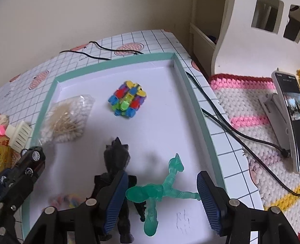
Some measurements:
Prompt: Find the distance between the teal-rimmed box @ (119, 62) and the camera. No need to be exact.
Response: About 24cm.

Prompt: Range to the point at (251, 124)? No need to be exact.
Response: About 19cm.

Prompt: Along the viewing direction, how far away is the point at (160, 17)? No need to be exact.
Response: About 39cm.

Prompt: Between the point at (286, 101) and the point at (230, 43), which is nearer the lens?
Response: The point at (286, 101).

